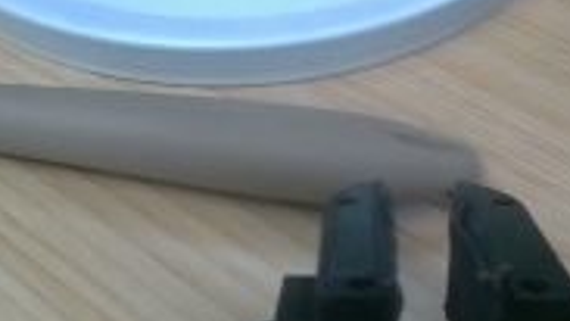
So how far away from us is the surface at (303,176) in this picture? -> Roughly 0.139 meters.
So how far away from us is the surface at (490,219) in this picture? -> Roughly 0.091 meters.
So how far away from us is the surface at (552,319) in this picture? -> Roughly 0.072 meters.
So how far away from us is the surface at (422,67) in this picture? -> Roughly 0.172 meters.
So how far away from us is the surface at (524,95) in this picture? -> Roughly 0.165 meters.
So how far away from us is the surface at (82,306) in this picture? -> Roughly 0.138 meters.
